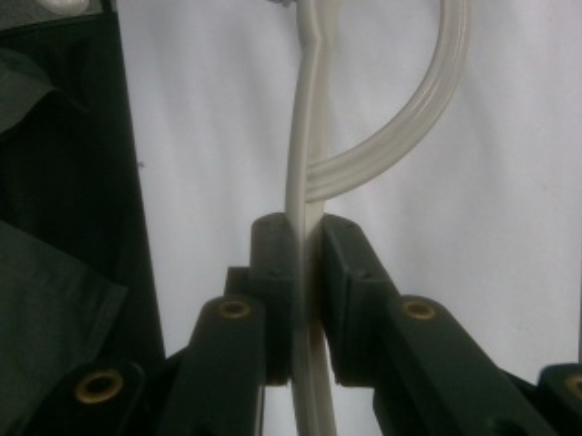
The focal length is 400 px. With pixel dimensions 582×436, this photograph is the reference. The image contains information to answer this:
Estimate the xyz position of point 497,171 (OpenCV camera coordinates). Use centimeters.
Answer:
(10.3, -2.3, 20.4)

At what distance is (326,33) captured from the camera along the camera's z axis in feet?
0.326

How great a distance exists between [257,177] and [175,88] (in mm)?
67

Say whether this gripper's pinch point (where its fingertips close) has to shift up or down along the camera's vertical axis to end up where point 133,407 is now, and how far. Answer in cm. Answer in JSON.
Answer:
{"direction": "down", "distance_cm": 1.9}

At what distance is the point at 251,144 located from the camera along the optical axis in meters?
0.202

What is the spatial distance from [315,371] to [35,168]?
0.834 feet

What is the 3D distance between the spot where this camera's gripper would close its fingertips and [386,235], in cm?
9.3

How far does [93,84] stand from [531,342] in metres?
0.319

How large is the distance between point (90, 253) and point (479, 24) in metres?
0.276

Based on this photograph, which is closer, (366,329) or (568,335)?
(366,329)

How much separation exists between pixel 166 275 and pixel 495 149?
0.575ft

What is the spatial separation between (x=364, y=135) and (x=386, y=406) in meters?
0.157

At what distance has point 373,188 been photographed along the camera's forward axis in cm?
20.0

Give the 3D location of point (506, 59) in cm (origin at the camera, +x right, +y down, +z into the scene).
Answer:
(11.5, -8.6, 21.9)

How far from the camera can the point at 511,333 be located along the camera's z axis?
18.5 centimetres

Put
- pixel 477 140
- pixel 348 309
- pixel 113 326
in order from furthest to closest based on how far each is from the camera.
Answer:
pixel 113 326
pixel 477 140
pixel 348 309

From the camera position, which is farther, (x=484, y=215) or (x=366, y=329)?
(x=484, y=215)

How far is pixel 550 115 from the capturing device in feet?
0.696

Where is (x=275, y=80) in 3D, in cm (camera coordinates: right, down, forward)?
(-0.9, -7.4, 21.1)

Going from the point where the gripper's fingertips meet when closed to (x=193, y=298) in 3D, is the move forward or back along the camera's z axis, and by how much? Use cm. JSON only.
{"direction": "forward", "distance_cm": 7.0}

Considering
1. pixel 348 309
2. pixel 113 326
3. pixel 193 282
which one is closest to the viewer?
pixel 348 309

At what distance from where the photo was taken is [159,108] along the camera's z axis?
0.205m

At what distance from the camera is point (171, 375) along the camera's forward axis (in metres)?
0.059

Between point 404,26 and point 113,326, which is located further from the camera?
point 113,326

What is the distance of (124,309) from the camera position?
0.259 m

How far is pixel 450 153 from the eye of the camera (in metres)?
0.205

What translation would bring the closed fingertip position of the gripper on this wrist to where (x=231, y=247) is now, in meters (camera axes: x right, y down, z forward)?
(-0.030, 0.008, 0.076)
